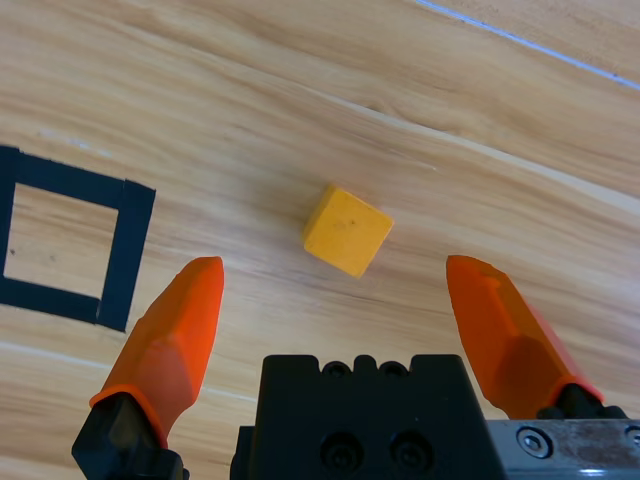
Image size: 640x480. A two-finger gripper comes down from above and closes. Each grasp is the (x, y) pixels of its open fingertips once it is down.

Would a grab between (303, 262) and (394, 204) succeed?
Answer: Yes

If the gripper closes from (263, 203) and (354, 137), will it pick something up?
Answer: No

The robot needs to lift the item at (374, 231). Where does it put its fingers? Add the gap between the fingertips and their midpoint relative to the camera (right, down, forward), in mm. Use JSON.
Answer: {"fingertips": [[298, 202], [383, 246]], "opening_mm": 62, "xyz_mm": [14, -15, 251]}

